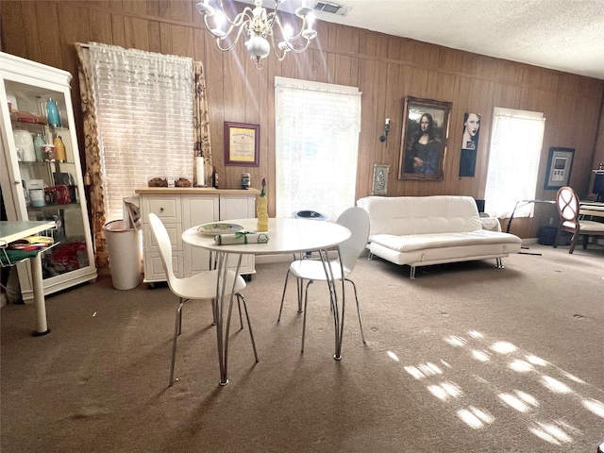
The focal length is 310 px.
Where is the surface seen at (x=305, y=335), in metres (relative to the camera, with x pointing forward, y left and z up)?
(2.07, -0.02, -0.73)

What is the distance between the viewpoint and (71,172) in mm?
2752

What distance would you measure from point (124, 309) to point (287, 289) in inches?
52.9

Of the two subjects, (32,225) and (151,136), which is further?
(151,136)

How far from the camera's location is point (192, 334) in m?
2.08

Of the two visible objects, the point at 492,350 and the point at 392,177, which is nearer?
the point at 492,350

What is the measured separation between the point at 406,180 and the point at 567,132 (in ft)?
10.4

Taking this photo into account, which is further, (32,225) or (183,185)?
(183,185)

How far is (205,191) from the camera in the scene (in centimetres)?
279

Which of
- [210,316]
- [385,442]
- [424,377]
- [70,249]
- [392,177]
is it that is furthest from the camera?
[392,177]

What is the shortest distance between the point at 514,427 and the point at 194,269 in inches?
99.6

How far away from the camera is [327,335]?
210 centimetres

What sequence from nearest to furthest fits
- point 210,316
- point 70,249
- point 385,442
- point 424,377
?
point 385,442, point 424,377, point 210,316, point 70,249

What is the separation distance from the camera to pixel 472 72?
14.1ft

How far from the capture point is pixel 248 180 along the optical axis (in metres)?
3.26

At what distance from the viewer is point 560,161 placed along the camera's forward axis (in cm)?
512

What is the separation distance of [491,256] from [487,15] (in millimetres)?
2644

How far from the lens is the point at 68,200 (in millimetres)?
2768

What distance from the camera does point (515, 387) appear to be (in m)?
1.65

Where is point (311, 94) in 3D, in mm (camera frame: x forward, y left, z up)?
(3578, -115, 1533)

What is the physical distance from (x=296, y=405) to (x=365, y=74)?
144 inches

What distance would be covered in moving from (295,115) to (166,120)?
1387 mm

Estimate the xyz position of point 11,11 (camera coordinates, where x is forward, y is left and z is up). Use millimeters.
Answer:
(2561, 2418, 1789)
